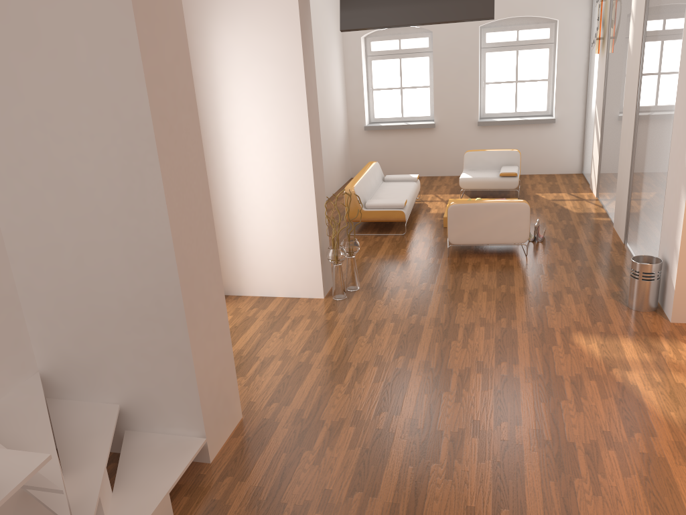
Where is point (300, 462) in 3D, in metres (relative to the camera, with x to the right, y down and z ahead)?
(-0.26, 1.26, 3.66)

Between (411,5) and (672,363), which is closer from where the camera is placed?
(672,363)

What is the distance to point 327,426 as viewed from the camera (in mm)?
3992

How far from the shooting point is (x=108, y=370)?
3.66m

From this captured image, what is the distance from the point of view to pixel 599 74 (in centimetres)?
890

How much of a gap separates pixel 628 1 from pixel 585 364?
4.90 m

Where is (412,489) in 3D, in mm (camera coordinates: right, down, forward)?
(394, 1315, 3375)

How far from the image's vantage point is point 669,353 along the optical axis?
15.1ft

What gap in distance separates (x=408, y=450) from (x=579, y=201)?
644cm

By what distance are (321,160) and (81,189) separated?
299 cm

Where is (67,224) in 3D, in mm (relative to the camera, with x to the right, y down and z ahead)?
(-1560, -188, 3371)

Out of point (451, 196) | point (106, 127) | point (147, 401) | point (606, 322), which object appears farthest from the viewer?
point (451, 196)

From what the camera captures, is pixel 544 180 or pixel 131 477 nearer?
pixel 131 477

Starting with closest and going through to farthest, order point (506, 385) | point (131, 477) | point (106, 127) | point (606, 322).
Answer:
point (106, 127), point (131, 477), point (506, 385), point (606, 322)

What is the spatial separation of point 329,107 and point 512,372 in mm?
6858

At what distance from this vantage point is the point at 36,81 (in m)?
3.11

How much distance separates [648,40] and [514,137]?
470 cm

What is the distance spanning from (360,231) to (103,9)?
5.62m

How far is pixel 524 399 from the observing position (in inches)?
163

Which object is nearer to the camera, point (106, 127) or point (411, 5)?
point (106, 127)

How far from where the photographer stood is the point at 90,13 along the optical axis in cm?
291

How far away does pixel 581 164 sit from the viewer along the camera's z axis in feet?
35.0

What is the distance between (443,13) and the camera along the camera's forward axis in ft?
17.3
